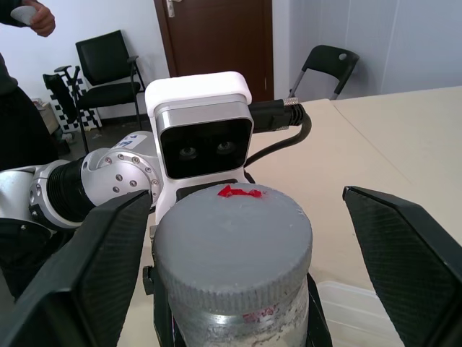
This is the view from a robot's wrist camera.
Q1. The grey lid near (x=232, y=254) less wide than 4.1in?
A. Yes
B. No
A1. A

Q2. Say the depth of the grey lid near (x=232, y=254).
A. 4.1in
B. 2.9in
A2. B

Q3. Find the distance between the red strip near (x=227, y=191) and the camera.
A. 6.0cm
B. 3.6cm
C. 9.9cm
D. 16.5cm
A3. C

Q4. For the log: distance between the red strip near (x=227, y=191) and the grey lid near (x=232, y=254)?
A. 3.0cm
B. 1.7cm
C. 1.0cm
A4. A

